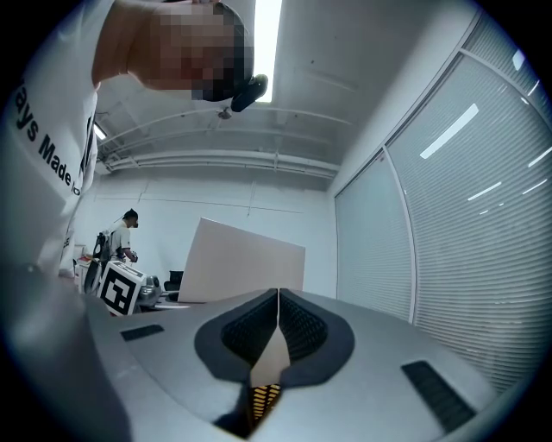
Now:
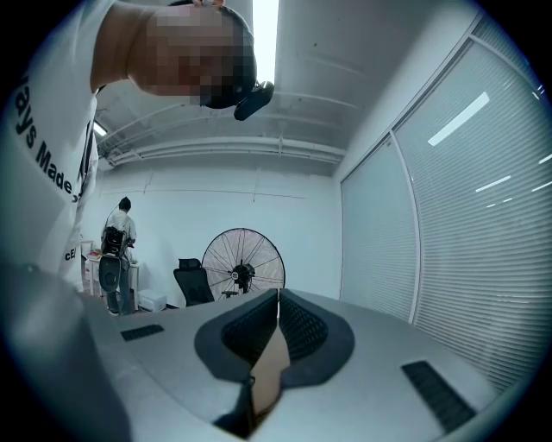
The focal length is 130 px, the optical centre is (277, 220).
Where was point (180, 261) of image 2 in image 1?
[171, 273]
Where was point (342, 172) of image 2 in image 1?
[336, 187]
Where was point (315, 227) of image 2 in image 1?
[309, 241]
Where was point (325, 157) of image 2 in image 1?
[319, 172]
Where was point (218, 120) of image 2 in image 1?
[216, 133]
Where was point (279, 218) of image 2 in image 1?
[274, 233]
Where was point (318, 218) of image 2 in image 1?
[313, 233]
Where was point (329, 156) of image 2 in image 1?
[324, 172]
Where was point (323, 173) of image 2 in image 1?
[317, 188]
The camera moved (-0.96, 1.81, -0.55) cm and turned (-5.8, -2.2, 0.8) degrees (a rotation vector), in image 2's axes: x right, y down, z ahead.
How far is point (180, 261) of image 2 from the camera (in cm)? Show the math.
Same point in image 1: (171, 273)
Lens distortion: too large to triangulate
Depth ~ 162.6 cm
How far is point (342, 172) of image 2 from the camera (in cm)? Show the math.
Same point in image 1: (336, 187)
Lens distortion: too large to triangulate
Depth ~ 192.8 cm
